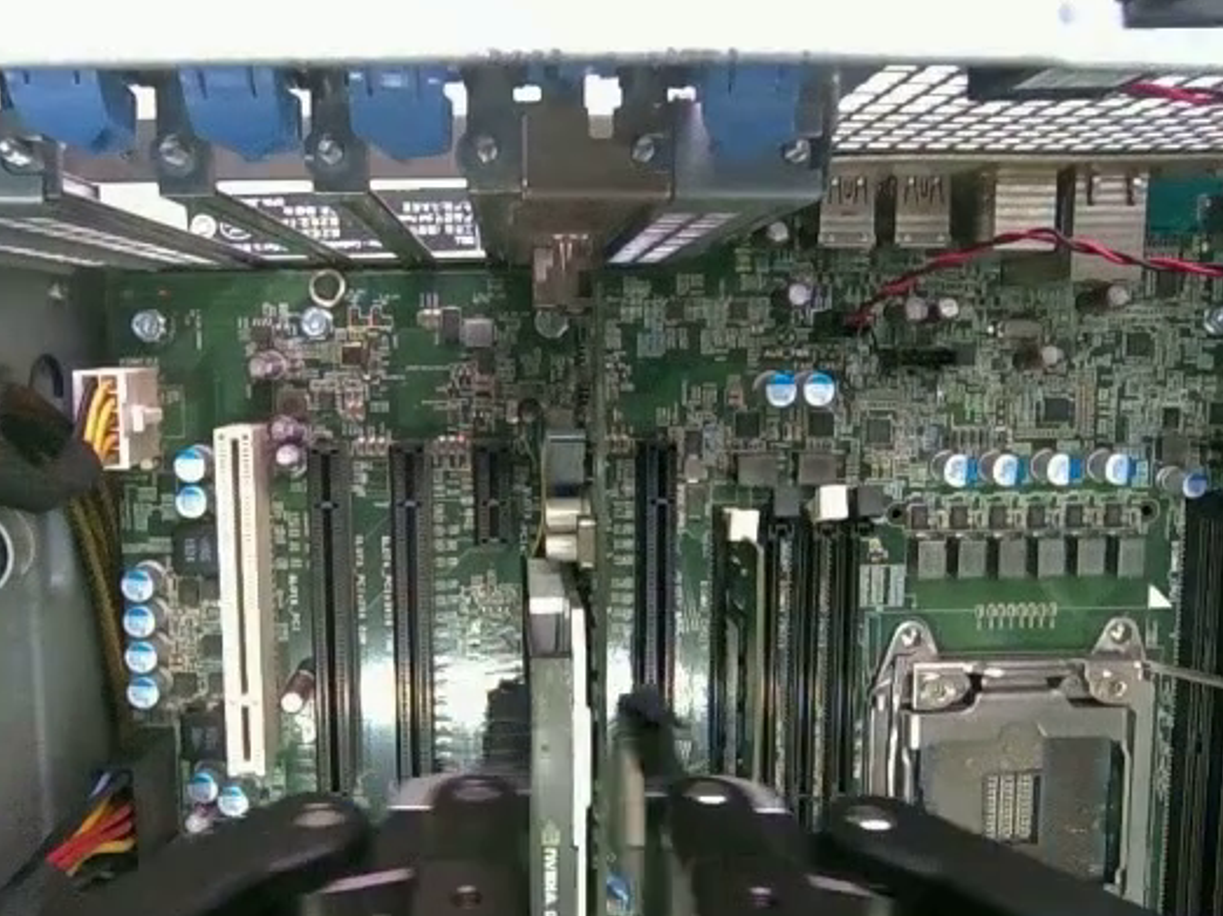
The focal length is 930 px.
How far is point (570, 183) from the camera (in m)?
0.122
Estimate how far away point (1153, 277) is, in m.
0.232
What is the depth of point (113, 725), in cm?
24.0
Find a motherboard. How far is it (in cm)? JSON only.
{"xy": [889, 549], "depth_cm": 23.7}
